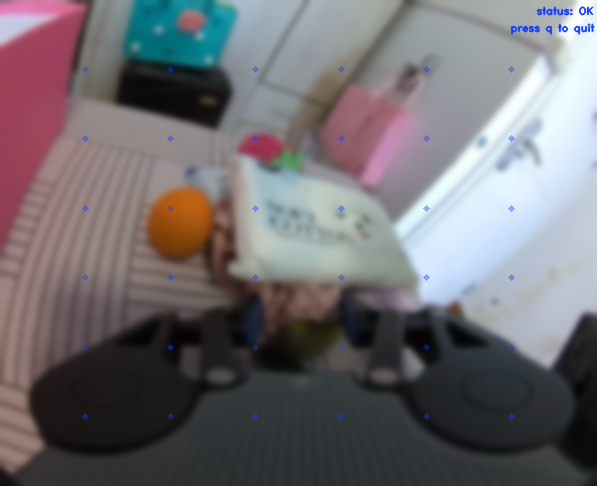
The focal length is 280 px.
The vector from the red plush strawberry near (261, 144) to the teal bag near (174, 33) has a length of 64.9cm.
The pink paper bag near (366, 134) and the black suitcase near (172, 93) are 60.4cm apart.
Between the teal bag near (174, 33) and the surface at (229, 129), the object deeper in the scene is the surface at (229, 129).
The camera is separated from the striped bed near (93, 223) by 14.2cm.
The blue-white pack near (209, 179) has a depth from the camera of 21.4cm.
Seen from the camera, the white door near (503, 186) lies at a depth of 75.1cm.
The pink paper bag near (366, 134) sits 83.7cm from the camera.
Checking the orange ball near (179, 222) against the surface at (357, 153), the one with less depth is the orange ball near (179, 222).
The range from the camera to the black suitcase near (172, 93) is 65.6cm.
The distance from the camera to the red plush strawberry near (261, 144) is 21.6cm.
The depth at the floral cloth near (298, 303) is 13.2cm.
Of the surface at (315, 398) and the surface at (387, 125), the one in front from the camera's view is the surface at (315, 398).
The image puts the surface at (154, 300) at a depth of 13.8cm.
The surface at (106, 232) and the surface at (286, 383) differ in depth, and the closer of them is the surface at (286, 383).
